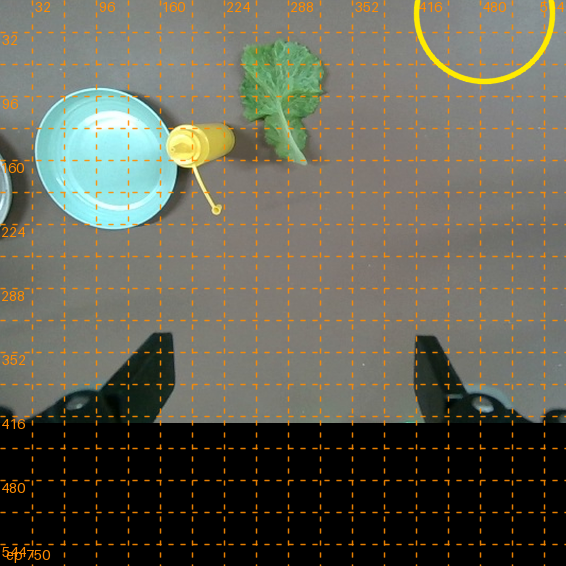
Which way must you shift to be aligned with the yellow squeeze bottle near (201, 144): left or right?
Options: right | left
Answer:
left
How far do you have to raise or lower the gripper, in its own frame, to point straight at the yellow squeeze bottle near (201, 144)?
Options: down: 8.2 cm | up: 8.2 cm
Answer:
up: 8.2 cm
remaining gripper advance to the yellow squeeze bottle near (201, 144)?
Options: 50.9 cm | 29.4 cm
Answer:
29.4 cm
